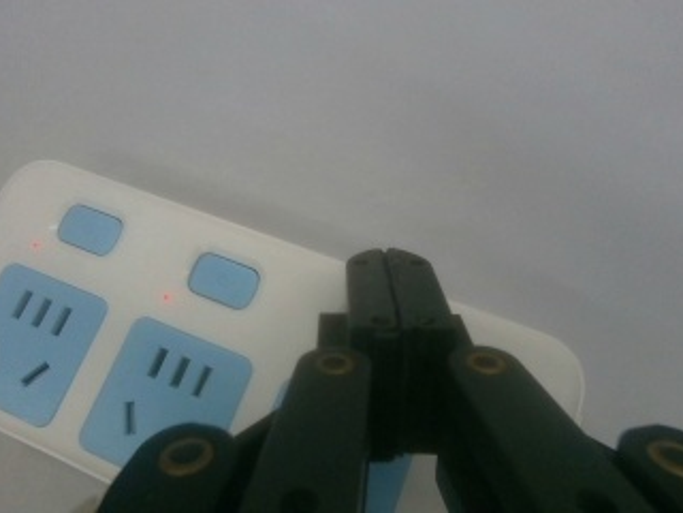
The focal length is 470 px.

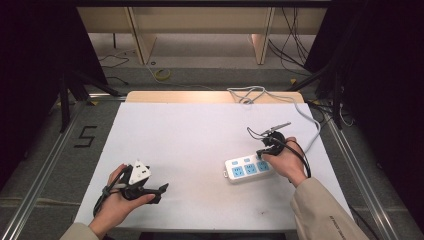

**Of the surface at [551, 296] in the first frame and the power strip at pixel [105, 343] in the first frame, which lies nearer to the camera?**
power strip at pixel [105, 343] in the first frame

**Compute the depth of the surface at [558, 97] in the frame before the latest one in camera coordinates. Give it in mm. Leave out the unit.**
159

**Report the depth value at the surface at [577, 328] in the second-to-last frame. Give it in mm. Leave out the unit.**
139

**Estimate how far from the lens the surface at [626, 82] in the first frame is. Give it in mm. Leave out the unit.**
159

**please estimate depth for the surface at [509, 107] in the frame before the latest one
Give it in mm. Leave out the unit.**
159

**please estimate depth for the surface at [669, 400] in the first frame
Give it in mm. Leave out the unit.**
132

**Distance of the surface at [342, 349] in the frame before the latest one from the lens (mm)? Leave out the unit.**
75

